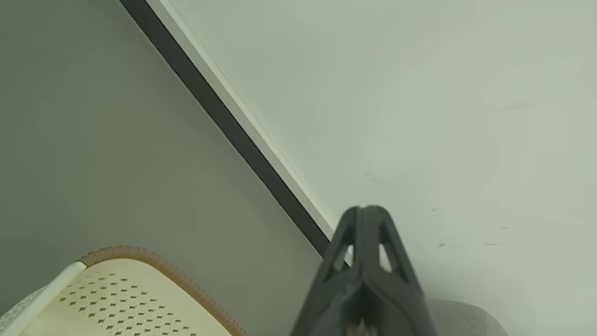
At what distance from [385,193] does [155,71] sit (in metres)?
0.433

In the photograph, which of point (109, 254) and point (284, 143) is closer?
point (109, 254)

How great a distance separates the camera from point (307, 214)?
0.807m

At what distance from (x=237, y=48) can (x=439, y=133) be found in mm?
346

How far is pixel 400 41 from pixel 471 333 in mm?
491

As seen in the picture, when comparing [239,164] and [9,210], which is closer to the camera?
[9,210]

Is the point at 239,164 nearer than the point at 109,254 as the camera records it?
No

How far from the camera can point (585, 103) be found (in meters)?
0.563

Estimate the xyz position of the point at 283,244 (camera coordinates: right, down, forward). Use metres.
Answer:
(-0.026, 0.150, 0.802)

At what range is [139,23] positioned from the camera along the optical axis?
688 millimetres

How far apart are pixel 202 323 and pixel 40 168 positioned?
260 mm

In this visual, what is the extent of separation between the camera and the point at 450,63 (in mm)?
593

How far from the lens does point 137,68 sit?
673 mm

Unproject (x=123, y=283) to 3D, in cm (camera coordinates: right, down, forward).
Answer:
(-17.6, 11.8, 43.4)

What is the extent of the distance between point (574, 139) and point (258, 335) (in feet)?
1.974

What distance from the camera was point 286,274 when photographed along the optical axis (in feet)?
2.549

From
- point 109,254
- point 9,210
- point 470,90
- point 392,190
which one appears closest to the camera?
point 109,254

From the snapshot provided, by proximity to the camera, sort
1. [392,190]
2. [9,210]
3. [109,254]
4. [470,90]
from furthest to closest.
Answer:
[392,190] > [470,90] > [9,210] > [109,254]

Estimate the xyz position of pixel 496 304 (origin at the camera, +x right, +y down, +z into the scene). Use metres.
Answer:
(0.430, 0.298, 0.818)

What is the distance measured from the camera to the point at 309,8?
610 millimetres

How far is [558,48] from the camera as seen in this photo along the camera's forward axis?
0.538m

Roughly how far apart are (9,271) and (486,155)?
655mm

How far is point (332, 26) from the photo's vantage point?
61.3cm
